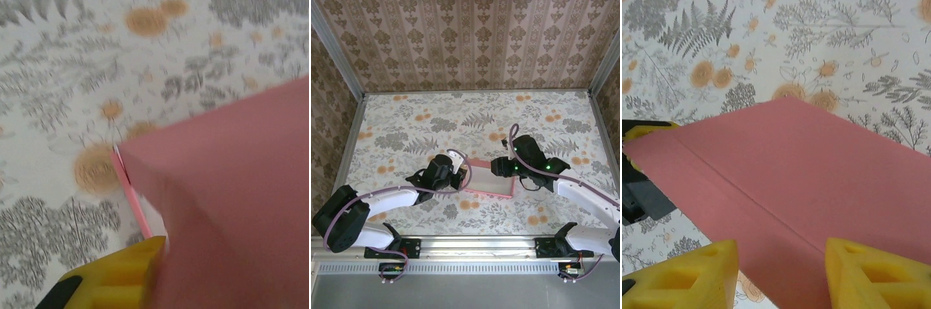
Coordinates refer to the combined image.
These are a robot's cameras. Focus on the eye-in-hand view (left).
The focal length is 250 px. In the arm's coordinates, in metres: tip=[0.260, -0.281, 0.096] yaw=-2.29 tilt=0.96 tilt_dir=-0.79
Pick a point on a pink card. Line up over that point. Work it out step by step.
Pink card: at (263, 192)
Where the gripper would land: (160, 266)
Offset right in the picture: about 0.075 m
Offset up in the picture: about 0.050 m
Picture right, in the arm's axes = (cos(yaw), sin(yaw)) = (cos(-2.29), sin(-2.29)) = (-0.659, -0.752)
Picture up, in the arm's axes = (-sin(yaw), cos(yaw)) = (0.752, -0.659)
Move = offset right * picture right + offset up * picture up = 0.075 * (-0.659, -0.752) + 0.050 * (0.752, -0.659) = (-0.012, -0.089) m
New position = tip + move = (0.260, -0.281) + (-0.012, -0.089) = (0.248, -0.370) m
Distance to move = sqrt((-0.012)^2 + (-0.089)^2) = 0.090 m
Lined up before the move (within 0.02 m)? 0.090 >= 0.02, so no
